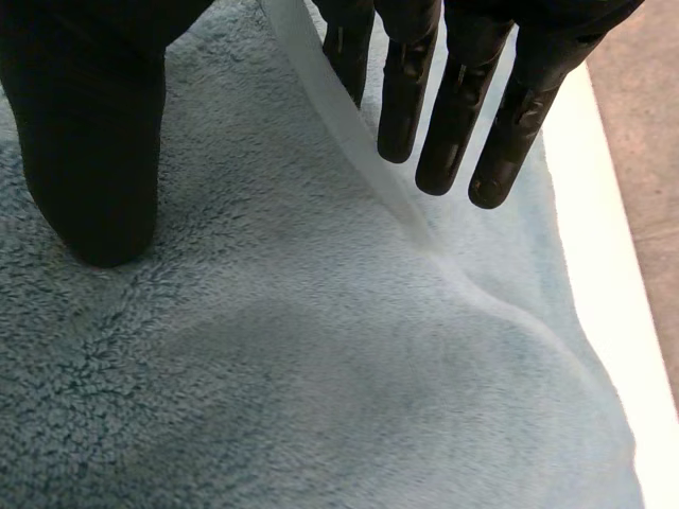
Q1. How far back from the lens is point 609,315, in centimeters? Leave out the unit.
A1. 39.0

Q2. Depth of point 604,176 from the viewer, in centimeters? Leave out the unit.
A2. 50.0

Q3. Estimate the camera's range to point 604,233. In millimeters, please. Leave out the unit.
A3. 443

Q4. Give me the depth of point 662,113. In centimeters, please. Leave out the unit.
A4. 51.4

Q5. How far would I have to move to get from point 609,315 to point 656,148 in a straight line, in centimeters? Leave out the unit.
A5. 26.3

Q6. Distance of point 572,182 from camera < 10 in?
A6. No.

